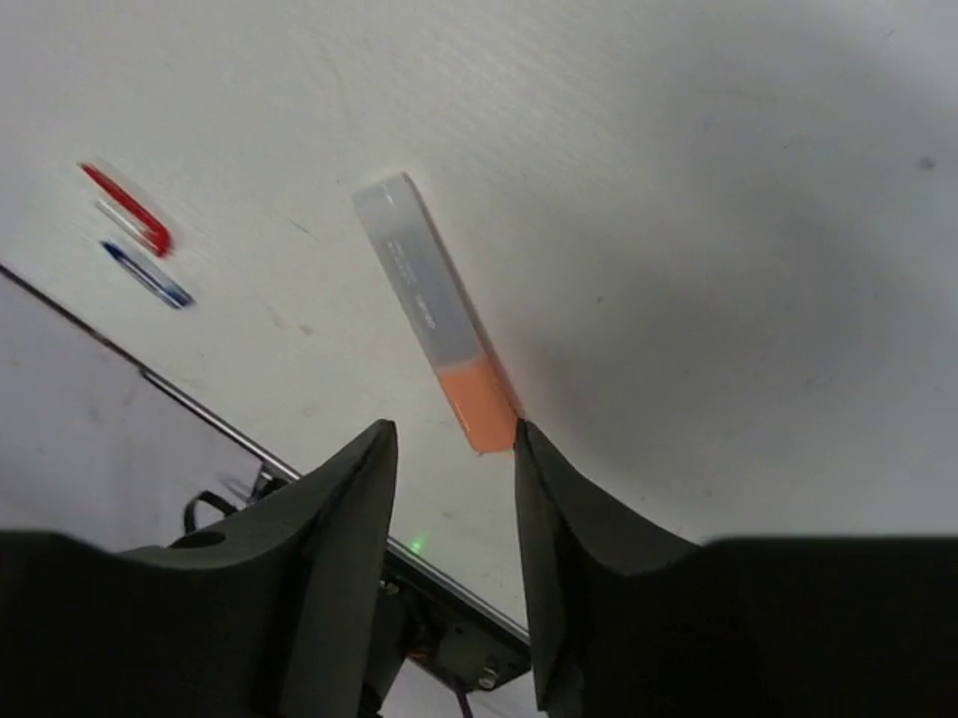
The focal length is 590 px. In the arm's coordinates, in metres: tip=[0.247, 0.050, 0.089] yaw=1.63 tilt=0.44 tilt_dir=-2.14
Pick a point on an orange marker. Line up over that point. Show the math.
Orange marker: at (431, 314)
Going straight down, the gripper lands at: (545, 284)
Error right in the picture: about -0.040 m
Error up in the picture: about -0.016 m
Picture right, in the arm's axes = (cos(yaw), sin(yaw)) = (cos(1.63), sin(1.63)) = (-0.059, 0.998)
Picture up, in the arm's axes = (-sin(yaw), cos(yaw)) = (-0.998, -0.059)
Move = error right * picture right + error up * picture up = -0.040 * (-0.059, 0.998) + (-0.016) * (-0.998, -0.059) = (0.018, -0.039) m
Target = tip + move = (0.247, 0.050) + (0.018, -0.039) = (0.265, 0.011) m
Length of the move = sqrt(0.018^2 + (-0.039)^2) = 0.043 m
Lined up before moving (within 0.02 m)? 0.043 >= 0.02, so no
